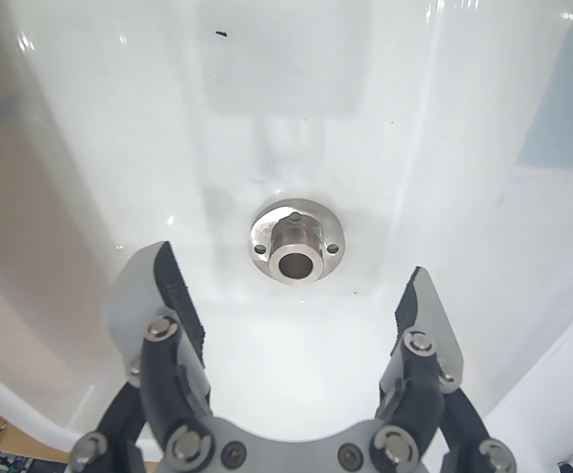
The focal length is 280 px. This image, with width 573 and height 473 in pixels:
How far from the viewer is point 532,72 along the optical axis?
4.47 inches

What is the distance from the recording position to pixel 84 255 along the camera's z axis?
0.537 feet

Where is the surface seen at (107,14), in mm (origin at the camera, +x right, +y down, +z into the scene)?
(-71, -88, 110)

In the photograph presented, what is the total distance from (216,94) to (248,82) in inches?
0.60

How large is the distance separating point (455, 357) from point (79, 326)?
193 millimetres

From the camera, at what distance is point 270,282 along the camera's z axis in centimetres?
18.5

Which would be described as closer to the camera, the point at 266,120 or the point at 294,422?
the point at 266,120

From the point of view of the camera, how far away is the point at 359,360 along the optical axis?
23.6cm

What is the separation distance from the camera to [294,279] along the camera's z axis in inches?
6.07

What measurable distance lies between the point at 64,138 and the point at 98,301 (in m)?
0.099

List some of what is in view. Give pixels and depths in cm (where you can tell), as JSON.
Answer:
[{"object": "metal flange", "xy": [296, 240], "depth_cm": 14.0}, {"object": "clear tray", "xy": [335, 70]}]

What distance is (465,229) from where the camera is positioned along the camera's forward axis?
0.157 m

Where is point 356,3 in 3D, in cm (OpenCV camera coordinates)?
(2.6, -8.7, 10.6)

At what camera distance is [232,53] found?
0.117 m

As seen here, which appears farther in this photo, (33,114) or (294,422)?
(294,422)

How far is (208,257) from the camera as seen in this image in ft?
0.575

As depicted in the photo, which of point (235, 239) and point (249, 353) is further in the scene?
point (249, 353)

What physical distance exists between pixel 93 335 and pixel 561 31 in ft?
0.930
